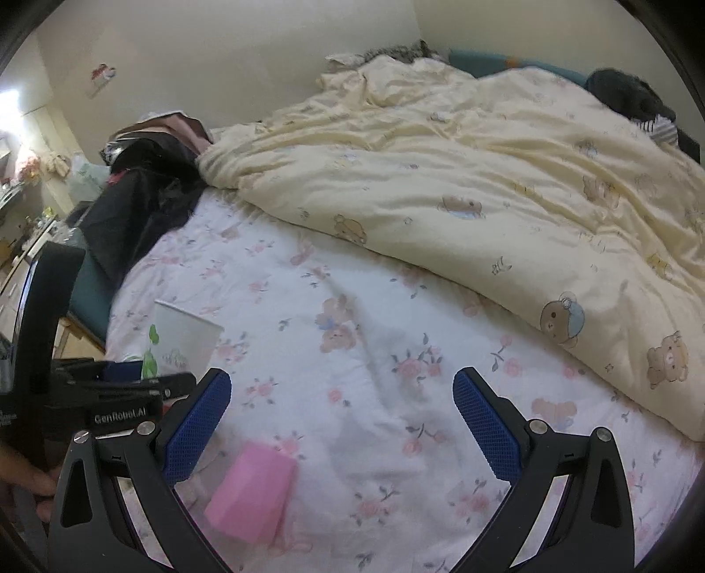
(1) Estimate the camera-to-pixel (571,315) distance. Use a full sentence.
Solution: Relative to the camera, pixel (571,315) sits at a depth of 185 mm.
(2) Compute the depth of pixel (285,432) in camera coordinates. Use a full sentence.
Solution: Pixel (285,432) appears at a camera distance of 256 mm.
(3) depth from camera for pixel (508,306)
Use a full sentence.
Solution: Pixel (508,306) appears at a camera distance of 242 mm.
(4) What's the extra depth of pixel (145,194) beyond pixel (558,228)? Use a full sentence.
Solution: In this image, pixel (145,194) is behind pixel (558,228) by roughly 431 mm.
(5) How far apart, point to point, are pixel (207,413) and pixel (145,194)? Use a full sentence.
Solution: The vector from pixel (207,413) to pixel (145,194) has a length of 921 mm.
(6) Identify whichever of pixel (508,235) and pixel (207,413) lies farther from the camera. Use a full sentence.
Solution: Checking pixel (508,235) against pixel (207,413), the farther from the camera turns out to be pixel (508,235).
